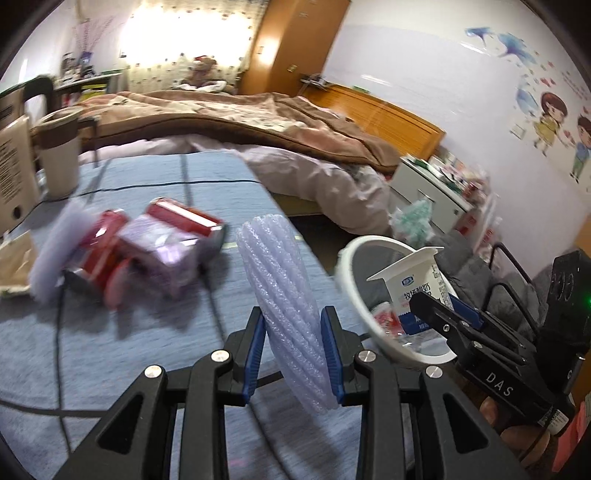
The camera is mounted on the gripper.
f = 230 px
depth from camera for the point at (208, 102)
128.8cm.

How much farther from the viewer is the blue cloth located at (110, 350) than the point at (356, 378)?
5.7cm.

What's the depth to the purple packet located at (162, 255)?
15.4cm.

